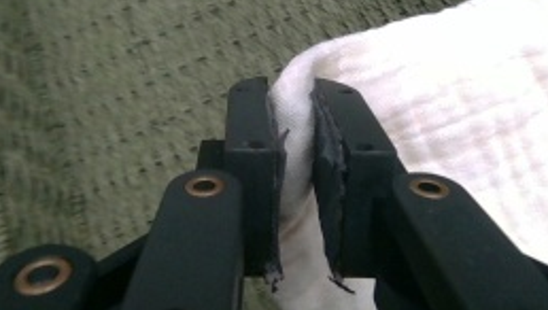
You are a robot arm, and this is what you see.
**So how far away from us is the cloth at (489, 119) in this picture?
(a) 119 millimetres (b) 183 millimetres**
a

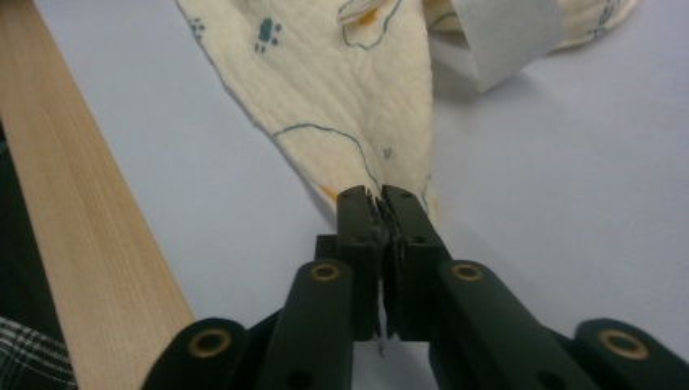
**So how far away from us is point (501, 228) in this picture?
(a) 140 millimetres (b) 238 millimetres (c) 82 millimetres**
a

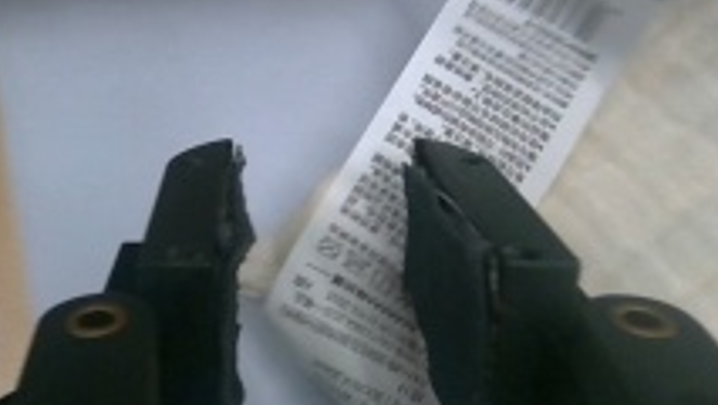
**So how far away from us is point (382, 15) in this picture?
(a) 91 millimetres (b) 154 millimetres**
b

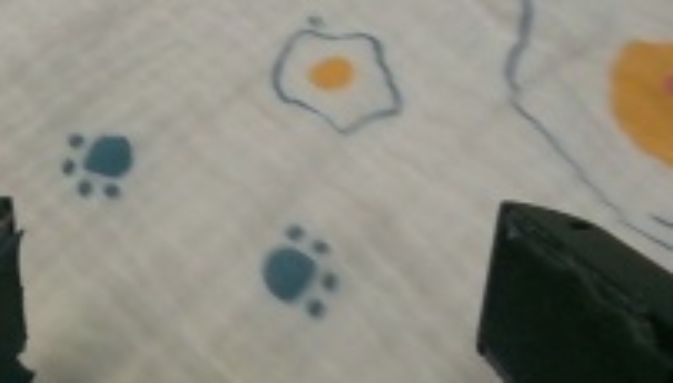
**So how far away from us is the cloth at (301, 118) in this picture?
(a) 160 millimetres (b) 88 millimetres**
a

